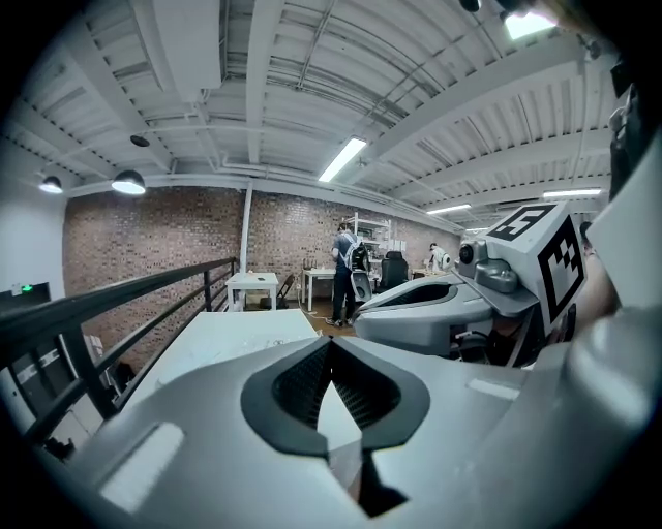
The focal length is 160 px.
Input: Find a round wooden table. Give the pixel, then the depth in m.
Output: not found
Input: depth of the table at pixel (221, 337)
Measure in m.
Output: about 0.53 metres
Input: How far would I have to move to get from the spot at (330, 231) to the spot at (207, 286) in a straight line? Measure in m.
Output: about 2.61 metres
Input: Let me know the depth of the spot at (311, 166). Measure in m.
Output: about 2.89 metres
